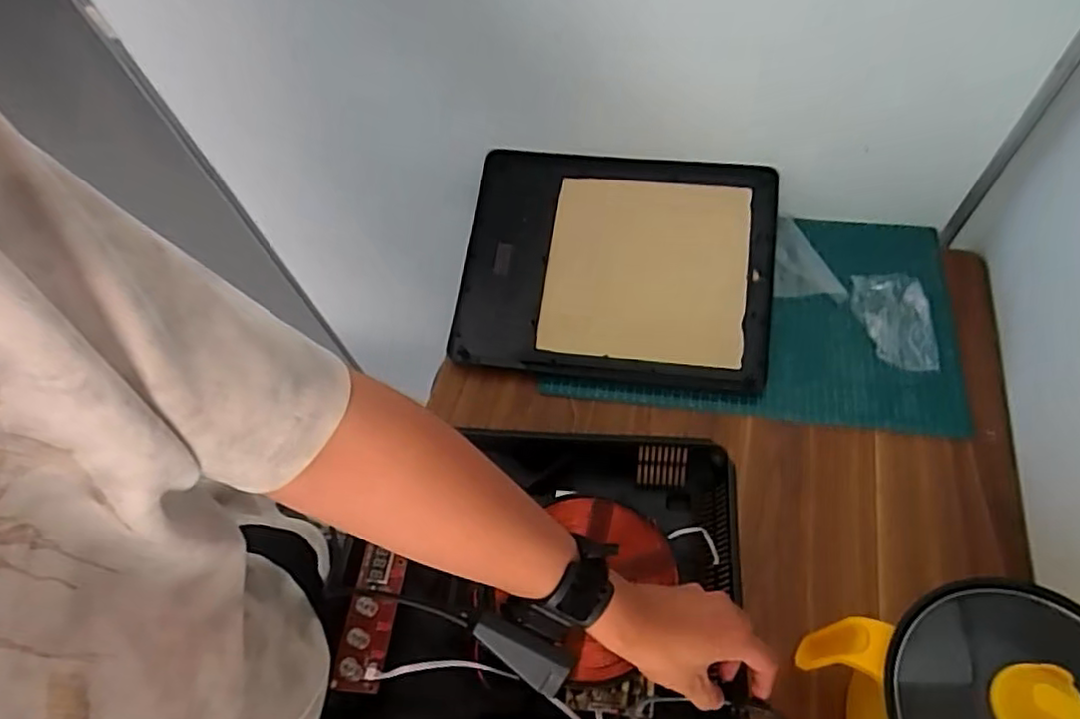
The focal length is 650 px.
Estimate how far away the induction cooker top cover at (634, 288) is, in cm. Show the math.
Edge pixels: (460, 280), (773, 280)
Physical size ≈ 36.8 cm
Apparent size = 773 - 460 = 313 px
Distance from the camera = focal length × physical size / apparent size = 650 × 36.8 / 313 = 76.4 cm
